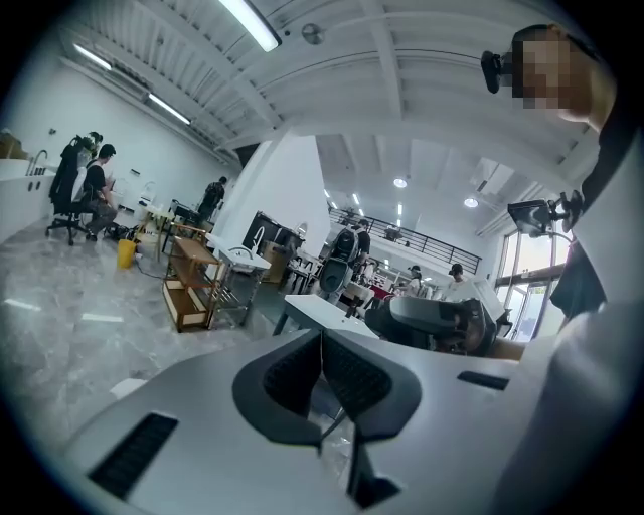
Who's farther from the camera here, the point at (200, 282) or the point at (439, 309)? The point at (200, 282).
How far is it from the point at (344, 127) over to the point at (215, 333)? About 2.94m.
The point at (268, 233): more than 1.2m from the lens or not? Yes.
